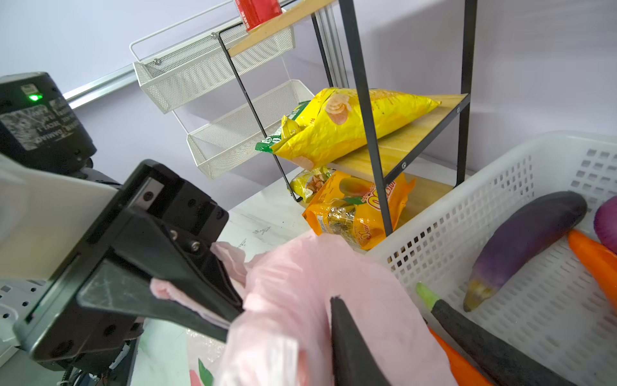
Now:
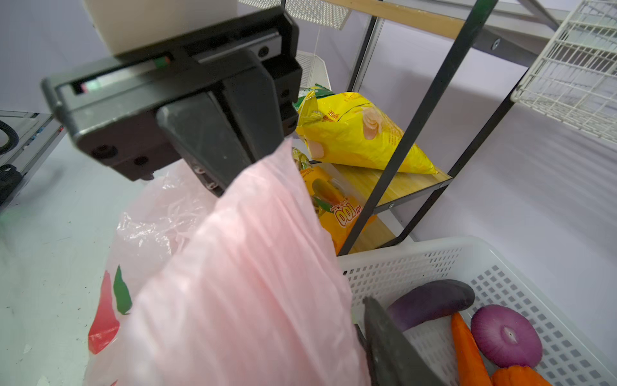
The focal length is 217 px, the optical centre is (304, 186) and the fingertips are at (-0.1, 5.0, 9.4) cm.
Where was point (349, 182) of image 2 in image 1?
[357, 169]
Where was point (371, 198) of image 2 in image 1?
[375, 171]
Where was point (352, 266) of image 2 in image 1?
[401, 243]
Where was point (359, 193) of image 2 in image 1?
[365, 173]
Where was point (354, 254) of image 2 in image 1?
[399, 230]
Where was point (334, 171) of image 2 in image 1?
[340, 167]
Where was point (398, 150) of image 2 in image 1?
[364, 116]
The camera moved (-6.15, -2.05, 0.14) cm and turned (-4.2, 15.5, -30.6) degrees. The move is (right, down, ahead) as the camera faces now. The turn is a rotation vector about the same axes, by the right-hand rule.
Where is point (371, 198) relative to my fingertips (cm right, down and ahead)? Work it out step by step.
In image 1: (375, 171)
Lens distortion: small
Without the rotation = (375, 171) rotated by (4.2, -15.5, 30.6) degrees = (319, 178)
Disparity in x = 319 − 371 = -52 px
Pixels from centre = 319 − 304 = 15 px
Depth = (focal length × move right − pixels from centre × move ahead) ÷ disparity = (217 × (-6.15) − 15 × 0.14) ÷ (-52) = (-1334.55 − 2.1) ÷ (-52) = -1336.65 ÷ (-52) = 25.7 cm
Right of the camera = (x − centre x) × depth ÷ focal length = (371 − 304) × 25.7 ÷ 217 = 7.9 cm
Down from the camera = (y − centre y) × depth ÷ focal length = (198 − 186) × 25.7 ÷ 217 = 1.4 cm
Offset = (right, down, depth) − fingertips = (7.9, 1.4, 25.7) − (-0.1, 5.0, 9.4) = (8.0, -3.6, 16.3) cm
If I closed now, would that point be between the fingertips? no
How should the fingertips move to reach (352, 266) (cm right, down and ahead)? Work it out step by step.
In image 1: (401, 243)
Lens distortion: small
Without the rotation = (401, 243) rotated by (4.2, -15.5, 30.6) degrees = (304, 247)
Disparity in x = 304 − 352 = -48 px
Pixels from centre = 304 − 304 = 0 px
Depth = (focal length × move right − pixels from centre × move ahead) ÷ disparity = (217 × (-6.15) − 0 × 0.14) ÷ (-48) = (-1334.55 − 0) ÷ (-48) = -1334.55 ÷ (-48) = 27.8 cm
Right of the camera ≈ 6.1 cm
Down from the camera ≈ 9.5 cm
Offset = (right, down, depth) − fingertips = (6.1, 9.5, 27.8) − (-0.1, 5.0, 9.4) = (6.2, 4.5, 18.4) cm
If I closed now, would that point be between the fingertips? no
